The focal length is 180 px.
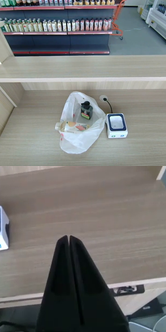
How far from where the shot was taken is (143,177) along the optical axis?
2.058 ft

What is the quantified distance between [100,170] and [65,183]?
5.44 inches

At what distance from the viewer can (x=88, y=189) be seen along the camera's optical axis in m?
0.581

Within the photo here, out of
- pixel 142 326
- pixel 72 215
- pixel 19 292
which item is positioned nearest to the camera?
pixel 19 292

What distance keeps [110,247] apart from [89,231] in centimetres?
7.1

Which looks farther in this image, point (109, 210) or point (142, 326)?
point (142, 326)

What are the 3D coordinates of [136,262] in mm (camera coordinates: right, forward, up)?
(135, 477, -35)

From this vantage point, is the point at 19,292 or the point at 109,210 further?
the point at 109,210

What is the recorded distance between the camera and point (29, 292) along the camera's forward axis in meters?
0.398

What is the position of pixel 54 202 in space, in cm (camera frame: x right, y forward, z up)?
(-9.0, 54.7, 14.8)

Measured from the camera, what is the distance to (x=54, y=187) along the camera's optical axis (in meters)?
0.582

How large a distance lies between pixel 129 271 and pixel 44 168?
0.469 m

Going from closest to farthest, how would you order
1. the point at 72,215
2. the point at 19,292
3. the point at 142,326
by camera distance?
the point at 19,292, the point at 72,215, the point at 142,326

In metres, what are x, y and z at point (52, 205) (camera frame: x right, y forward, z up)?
(-0.094, 0.538, 0.134)

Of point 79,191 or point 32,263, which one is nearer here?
point 32,263

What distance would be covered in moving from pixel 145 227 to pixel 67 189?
10.58 inches

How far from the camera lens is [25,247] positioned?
0.454 metres

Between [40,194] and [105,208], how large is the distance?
0.214m

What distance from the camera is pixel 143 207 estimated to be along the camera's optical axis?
558mm

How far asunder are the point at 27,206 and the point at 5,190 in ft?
0.373

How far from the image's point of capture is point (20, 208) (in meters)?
0.526

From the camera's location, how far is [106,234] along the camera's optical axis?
500 millimetres

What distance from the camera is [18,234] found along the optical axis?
1.560 feet
